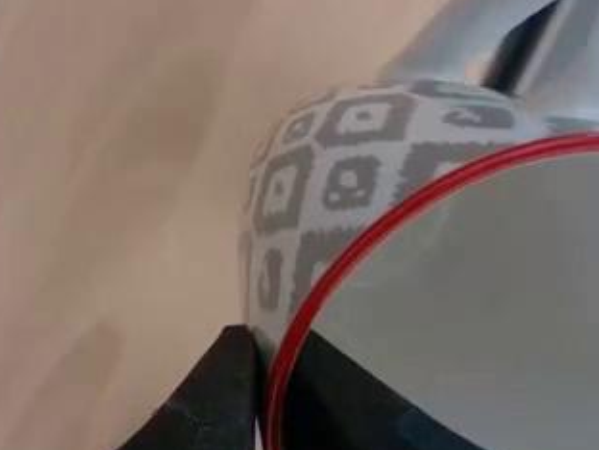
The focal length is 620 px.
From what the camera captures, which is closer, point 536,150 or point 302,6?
point 536,150

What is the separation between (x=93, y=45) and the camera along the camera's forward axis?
18.3 centimetres

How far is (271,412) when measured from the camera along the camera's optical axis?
3.65 inches

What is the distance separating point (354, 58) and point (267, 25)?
1.44 inches

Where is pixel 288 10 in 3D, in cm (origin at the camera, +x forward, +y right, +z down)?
(21.0, -0.4, -7.2)

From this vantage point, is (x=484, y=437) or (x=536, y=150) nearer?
(x=536, y=150)

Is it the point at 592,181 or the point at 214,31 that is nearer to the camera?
the point at 592,181

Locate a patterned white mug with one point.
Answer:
(527, 277)

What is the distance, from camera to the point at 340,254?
9.2 cm

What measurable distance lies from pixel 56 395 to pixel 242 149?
0.12 meters

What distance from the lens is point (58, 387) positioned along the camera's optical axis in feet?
0.72

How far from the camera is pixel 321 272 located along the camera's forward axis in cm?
9.4

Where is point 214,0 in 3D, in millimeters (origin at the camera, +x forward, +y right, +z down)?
(197, -28, -71)

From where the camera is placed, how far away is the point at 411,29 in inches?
9.26

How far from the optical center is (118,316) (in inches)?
8.69

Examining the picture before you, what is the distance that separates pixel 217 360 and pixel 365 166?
0.04 metres

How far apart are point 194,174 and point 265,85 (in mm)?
39

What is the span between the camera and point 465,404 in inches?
4.89
